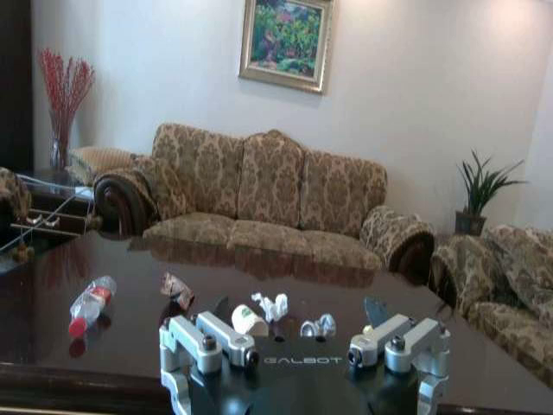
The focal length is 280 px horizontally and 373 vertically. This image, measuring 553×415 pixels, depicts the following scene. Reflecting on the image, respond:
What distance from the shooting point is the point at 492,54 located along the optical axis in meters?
2.716

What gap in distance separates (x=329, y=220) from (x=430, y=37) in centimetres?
165.4

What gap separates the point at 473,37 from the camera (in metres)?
2.687

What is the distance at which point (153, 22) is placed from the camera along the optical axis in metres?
2.464

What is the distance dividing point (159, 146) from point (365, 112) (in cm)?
187.2

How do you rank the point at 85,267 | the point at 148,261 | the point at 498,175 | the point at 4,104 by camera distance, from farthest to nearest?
the point at 498,175 > the point at 4,104 > the point at 148,261 > the point at 85,267

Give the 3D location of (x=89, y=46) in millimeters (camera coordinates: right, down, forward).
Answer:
(-1674, -1079, 2447)

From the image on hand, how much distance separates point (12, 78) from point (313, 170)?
8.146ft

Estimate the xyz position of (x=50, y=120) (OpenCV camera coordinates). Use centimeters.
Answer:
(-205.1, -60.1, 248.8)

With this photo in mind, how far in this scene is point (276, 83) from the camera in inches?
102.27

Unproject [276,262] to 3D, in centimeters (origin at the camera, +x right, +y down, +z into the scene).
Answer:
(-2.2, 19.2, 140.6)

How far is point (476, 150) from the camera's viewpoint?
2.805m

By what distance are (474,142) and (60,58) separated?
378.8 cm

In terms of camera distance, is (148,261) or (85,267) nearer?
(85,267)

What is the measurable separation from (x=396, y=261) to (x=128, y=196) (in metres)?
1.764

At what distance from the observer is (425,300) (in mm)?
1269

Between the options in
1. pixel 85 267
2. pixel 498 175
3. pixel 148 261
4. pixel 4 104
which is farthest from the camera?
pixel 498 175

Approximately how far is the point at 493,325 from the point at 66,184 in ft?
8.853

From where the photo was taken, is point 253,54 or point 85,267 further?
point 253,54

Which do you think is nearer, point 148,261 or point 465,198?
point 148,261

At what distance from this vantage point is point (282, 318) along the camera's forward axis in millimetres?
922

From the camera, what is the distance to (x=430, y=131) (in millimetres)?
2752

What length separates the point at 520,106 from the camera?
2.789 m
